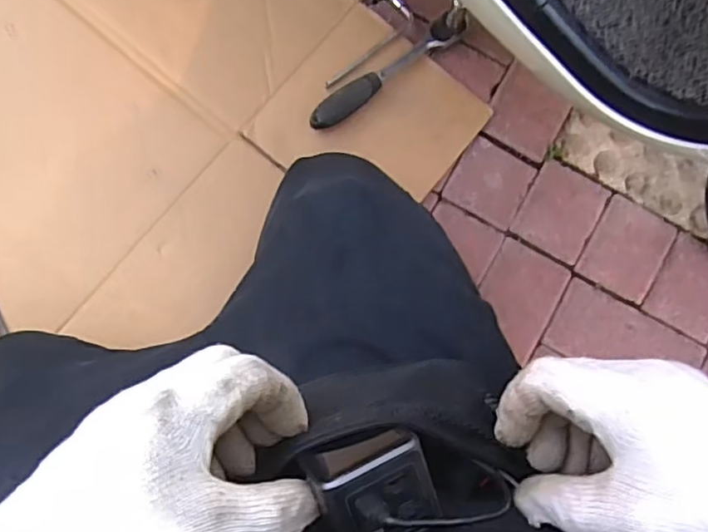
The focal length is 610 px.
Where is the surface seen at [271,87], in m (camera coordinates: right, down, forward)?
(-0.106, -0.227, 0.791)

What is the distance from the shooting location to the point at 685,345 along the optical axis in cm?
78.5

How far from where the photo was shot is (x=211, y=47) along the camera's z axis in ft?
2.599

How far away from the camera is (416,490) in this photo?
0.288 meters

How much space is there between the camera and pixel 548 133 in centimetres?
82.1

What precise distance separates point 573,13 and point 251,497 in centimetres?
43.7

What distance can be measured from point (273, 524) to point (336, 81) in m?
0.629

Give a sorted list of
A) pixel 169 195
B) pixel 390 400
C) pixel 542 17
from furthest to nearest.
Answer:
1. pixel 169 195
2. pixel 542 17
3. pixel 390 400

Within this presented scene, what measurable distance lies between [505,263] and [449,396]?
46.0 cm

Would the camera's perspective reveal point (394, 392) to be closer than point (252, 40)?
Yes

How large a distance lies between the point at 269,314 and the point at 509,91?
1.616 feet

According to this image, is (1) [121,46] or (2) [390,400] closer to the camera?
(2) [390,400]

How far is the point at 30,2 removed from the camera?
786mm

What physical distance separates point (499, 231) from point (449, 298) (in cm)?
32.6

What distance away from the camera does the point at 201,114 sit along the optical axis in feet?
2.544

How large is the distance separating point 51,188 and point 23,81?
14.1cm

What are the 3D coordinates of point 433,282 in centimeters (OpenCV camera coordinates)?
(6.5, 1.4, 50.5)

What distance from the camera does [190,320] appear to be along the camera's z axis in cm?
73.4

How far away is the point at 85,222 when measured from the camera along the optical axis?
75.4 centimetres

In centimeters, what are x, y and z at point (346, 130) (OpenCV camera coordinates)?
(-0.9, -16.9, 78.0)

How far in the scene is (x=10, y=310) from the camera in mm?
727

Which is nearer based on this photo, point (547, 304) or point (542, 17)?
point (542, 17)

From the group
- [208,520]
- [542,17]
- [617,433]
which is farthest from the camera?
[542,17]
